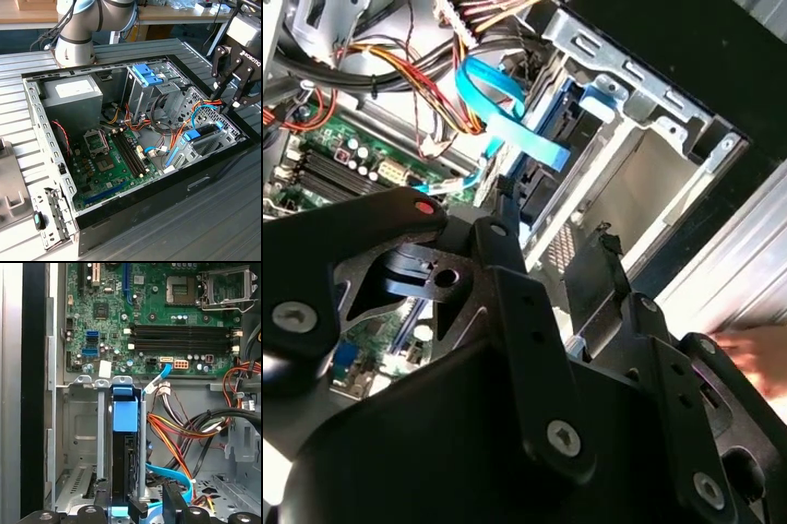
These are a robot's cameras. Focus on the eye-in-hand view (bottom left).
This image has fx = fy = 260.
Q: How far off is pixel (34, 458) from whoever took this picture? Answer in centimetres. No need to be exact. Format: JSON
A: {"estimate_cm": 21}
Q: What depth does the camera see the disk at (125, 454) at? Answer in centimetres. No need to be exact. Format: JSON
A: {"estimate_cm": 23}
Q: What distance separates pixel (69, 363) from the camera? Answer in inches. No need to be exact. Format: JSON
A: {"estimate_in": 14}
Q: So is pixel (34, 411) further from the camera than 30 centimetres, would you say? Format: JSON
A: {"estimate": false}
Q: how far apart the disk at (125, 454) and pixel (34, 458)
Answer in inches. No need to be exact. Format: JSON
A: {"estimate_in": 3}
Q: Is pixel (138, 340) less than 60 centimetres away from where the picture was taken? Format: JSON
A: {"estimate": true}
